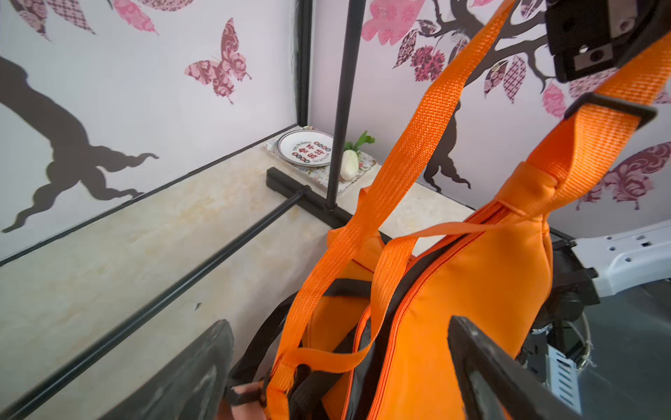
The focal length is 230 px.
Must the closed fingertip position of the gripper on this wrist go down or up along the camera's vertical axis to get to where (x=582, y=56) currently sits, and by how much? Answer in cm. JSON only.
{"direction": "up", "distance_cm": 13.9}

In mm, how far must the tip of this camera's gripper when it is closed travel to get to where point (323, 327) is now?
227

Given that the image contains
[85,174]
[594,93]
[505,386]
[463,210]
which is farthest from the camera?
[463,210]

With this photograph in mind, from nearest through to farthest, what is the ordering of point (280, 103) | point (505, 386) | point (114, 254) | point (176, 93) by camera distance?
point (505, 386)
point (114, 254)
point (176, 93)
point (280, 103)

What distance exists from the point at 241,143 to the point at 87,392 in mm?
611

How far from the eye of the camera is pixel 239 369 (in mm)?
277

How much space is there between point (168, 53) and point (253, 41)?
0.234 metres

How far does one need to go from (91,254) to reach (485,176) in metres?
0.900

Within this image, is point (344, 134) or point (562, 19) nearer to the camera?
point (562, 19)

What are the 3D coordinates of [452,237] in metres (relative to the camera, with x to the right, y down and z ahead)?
(0.100, 0.029, 0.205)

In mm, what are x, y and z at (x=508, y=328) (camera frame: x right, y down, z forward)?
(153, 106, 209)

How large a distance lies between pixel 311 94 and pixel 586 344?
2.997ft

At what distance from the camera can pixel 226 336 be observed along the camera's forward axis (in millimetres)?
92

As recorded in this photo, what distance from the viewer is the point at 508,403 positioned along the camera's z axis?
0.213 feet

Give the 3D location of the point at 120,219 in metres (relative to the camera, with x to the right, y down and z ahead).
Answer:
(-0.436, 0.033, 0.469)

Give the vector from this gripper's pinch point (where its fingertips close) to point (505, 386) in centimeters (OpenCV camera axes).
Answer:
(4.6, -0.2, -3.0)

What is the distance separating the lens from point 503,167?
631 mm

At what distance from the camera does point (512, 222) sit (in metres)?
0.177

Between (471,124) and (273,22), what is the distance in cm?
62.2

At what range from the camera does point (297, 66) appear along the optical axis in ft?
2.695

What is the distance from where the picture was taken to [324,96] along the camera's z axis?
0.839 meters

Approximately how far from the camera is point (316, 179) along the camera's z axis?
2.132 ft

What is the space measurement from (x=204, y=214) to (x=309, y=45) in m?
0.605

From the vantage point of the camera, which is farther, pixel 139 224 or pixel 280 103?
pixel 280 103

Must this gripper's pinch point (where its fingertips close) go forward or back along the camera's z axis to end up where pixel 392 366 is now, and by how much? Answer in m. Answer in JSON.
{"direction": "forward", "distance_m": 0.103}

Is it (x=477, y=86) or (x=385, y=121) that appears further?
(x=385, y=121)

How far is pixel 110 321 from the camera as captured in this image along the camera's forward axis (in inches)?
13.45
